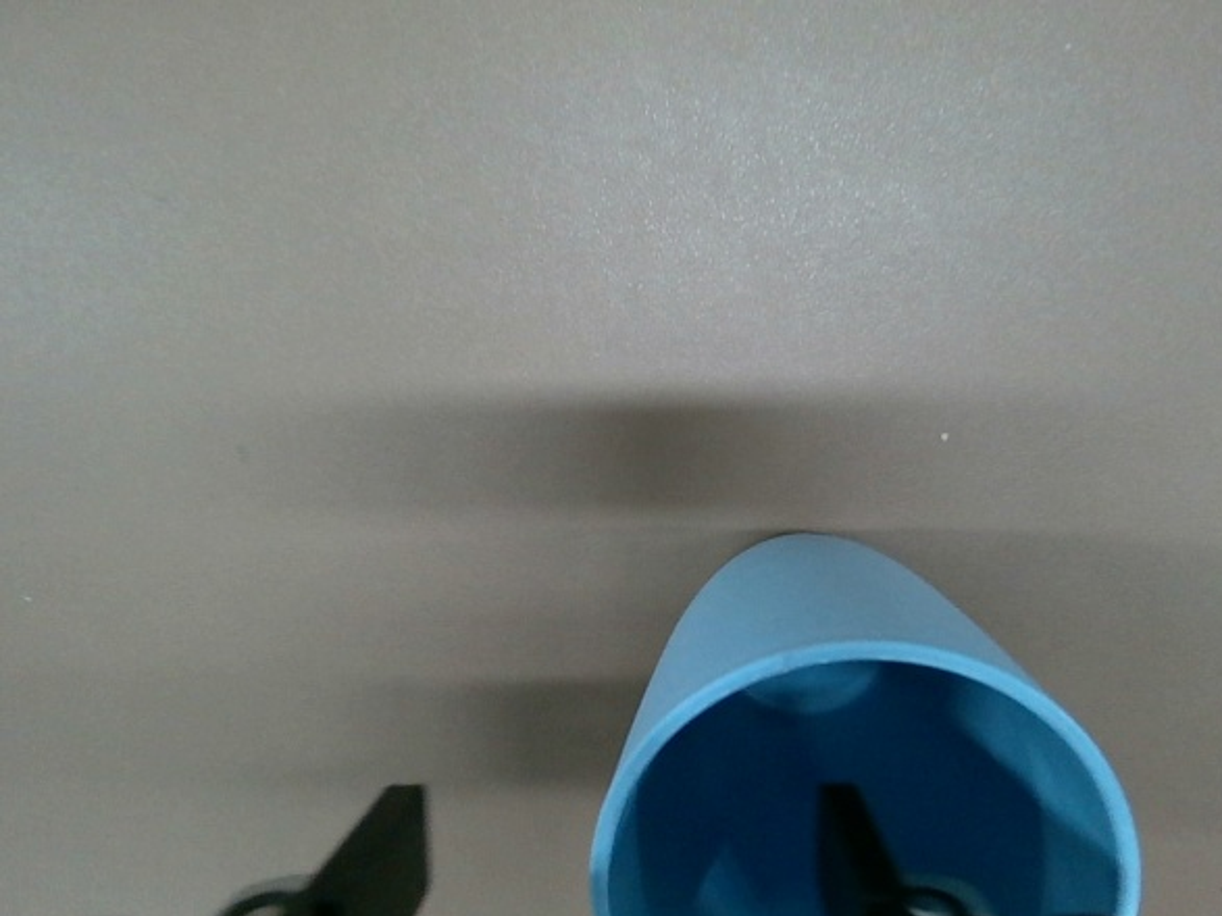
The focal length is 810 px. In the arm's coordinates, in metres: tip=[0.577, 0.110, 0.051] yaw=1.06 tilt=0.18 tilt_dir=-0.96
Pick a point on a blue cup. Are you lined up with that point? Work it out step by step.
Blue cup: pixel (1025, 817)
Going straight down, the gripper lands at: (622, 813)
Error right in the picture ≈ 0.077 m
Error up in the picture ≈ 0.009 m
Picture right, in the arm's axes = (cos(yaw), sin(yaw)) = (cos(1.06), sin(1.06)) = (0.489, 0.872)
Picture up, in the arm's axes = (-sin(yaw), cos(yaw)) = (-0.872, 0.489)
Move = error right · picture right + error up · picture up = 0.077 · (0.489, 0.872) + 0.009 · (-0.872, 0.489) = (0.030, 0.072) m
Goal = tip + move = (0.577, 0.110) + (0.030, 0.072) = (0.607, 0.182) m
Distance to move = √(0.030² + 0.072²) = 0.078 m
Lined up (within 0.02 m)? 0.078 ≥ 0.02, so no
